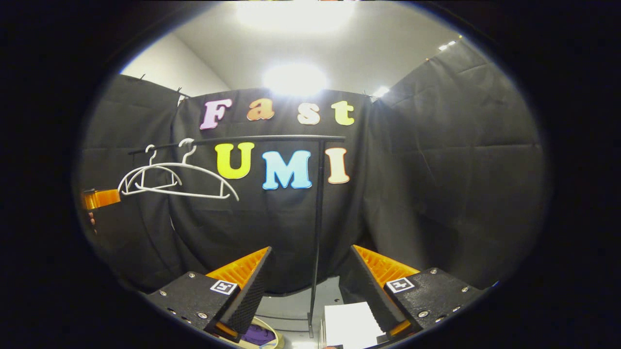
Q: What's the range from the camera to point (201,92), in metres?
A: 2.024 m, roughly.
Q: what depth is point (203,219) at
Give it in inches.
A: The depth is 41.7 in.
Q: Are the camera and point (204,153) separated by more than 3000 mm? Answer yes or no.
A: No.
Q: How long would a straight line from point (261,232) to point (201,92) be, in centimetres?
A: Around 306.2 cm.
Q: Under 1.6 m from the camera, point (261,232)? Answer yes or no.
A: Yes.
